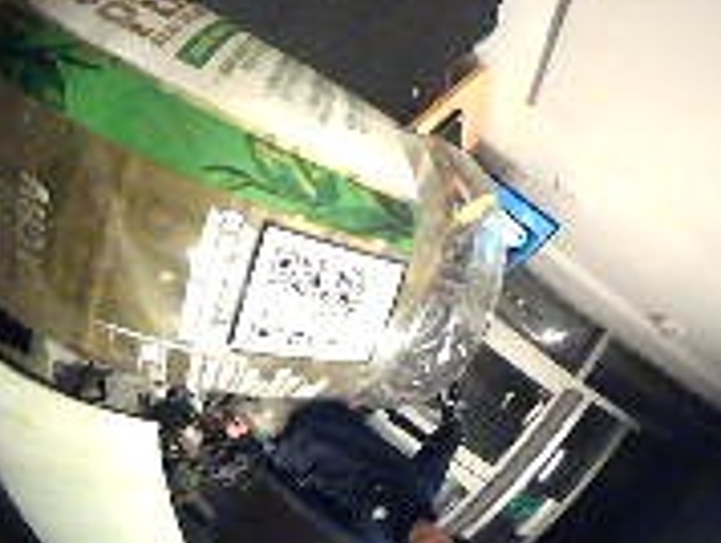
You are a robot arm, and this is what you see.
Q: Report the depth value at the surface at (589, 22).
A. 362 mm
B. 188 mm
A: A.
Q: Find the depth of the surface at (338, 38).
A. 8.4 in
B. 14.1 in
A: B.
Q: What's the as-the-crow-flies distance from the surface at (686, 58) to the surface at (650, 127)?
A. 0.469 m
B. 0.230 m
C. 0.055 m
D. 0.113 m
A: B.
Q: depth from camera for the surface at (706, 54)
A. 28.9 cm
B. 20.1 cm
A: B.
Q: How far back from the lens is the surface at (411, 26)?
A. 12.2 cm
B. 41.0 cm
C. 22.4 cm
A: B.
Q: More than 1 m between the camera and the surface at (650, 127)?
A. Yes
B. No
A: B.
